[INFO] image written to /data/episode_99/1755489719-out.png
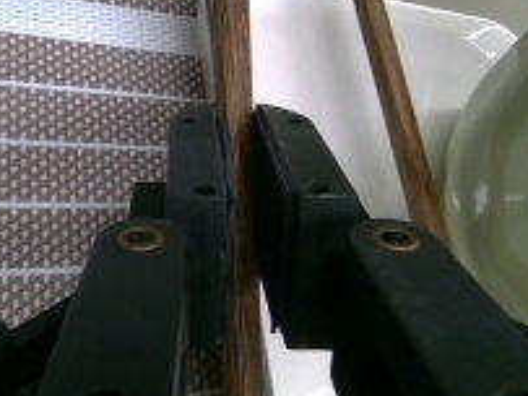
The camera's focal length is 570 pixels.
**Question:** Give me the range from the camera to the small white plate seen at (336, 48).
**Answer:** 156 mm

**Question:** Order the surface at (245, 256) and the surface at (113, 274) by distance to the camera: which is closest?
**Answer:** The surface at (113, 274)

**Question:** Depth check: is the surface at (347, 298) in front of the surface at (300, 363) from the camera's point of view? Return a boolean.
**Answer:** True

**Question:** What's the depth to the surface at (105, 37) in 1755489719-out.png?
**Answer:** 123 mm

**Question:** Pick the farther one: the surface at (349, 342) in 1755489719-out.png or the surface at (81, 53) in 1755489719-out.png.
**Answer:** The surface at (81, 53) in 1755489719-out.png

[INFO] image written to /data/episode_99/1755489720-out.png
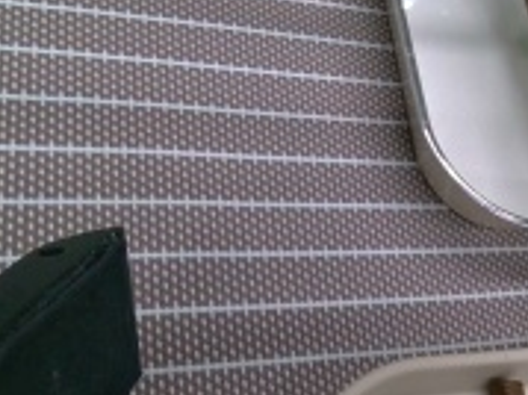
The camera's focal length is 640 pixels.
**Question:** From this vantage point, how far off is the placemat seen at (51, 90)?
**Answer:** 154 mm

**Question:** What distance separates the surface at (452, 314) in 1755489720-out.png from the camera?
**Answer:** 156 mm

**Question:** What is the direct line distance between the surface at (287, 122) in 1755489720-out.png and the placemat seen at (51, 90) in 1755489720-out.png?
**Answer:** 54 mm

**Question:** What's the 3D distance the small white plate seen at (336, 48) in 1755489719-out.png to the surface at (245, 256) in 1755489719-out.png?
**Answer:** 83 mm

